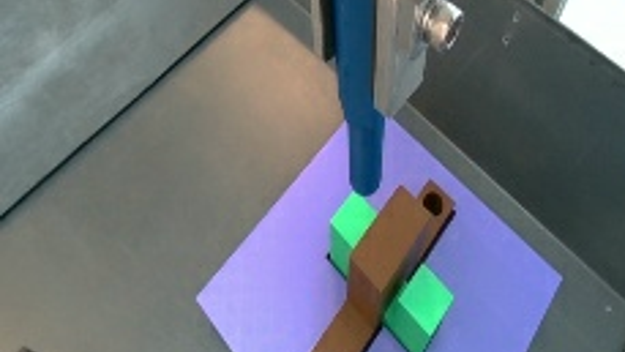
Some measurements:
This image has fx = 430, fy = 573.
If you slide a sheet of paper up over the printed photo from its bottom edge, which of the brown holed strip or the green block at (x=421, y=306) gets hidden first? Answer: the green block
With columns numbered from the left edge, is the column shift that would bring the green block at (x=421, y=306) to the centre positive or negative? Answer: negative
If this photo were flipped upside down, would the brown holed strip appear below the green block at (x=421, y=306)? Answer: yes
